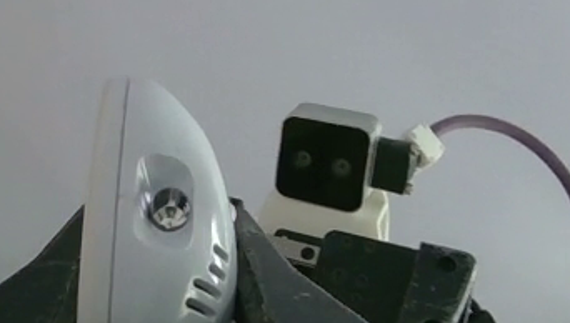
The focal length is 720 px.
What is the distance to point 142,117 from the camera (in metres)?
0.09

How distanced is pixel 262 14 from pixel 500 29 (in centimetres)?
24.0

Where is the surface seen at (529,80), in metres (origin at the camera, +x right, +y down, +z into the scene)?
(0.246, -0.084, 0.788)

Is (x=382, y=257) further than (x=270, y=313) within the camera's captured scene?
Yes

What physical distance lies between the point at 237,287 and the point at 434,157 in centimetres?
25.4

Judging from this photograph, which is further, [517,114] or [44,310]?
[517,114]

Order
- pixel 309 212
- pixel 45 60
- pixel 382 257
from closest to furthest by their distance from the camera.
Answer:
pixel 382 257 < pixel 309 212 < pixel 45 60

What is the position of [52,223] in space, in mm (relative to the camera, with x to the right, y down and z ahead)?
(-258, 70, 774)

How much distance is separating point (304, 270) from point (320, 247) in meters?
0.01

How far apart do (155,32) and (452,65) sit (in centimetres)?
30.4

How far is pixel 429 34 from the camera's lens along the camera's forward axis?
749 millimetres

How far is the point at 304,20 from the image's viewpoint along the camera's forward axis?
721mm

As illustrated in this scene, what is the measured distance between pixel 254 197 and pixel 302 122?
46.8 cm

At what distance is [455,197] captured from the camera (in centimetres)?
83.6

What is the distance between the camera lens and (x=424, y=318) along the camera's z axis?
279 mm

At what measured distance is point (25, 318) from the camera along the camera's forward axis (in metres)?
0.08

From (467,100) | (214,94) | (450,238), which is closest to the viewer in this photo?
(214,94)

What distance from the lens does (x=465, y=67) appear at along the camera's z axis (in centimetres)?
77.0

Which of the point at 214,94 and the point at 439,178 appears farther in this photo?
the point at 439,178

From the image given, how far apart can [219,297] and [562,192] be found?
81.9 cm

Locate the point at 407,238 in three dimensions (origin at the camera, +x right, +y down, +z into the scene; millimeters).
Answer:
(133, 86, 848)

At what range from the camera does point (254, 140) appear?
0.77 m

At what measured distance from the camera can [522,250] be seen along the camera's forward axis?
876mm
